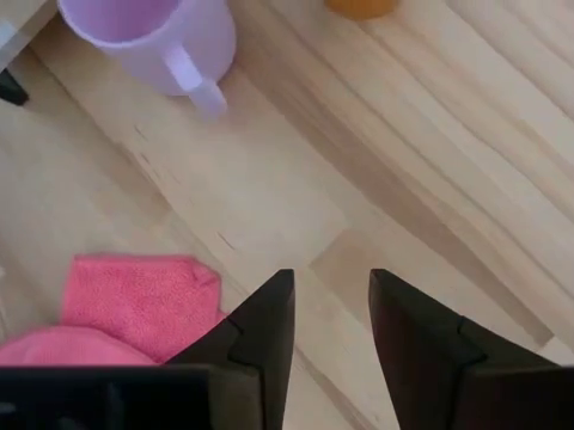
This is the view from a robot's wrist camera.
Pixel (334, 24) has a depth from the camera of 29.7 cm.
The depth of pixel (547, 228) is 26.2 cm.
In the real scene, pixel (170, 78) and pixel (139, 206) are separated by 10.8 cm, point to point.
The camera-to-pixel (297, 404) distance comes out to 27.7 cm.
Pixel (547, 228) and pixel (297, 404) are 21.6 cm apart.
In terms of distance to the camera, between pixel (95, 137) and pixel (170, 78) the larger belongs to pixel (95, 137).
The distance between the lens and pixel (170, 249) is 30.0 cm.
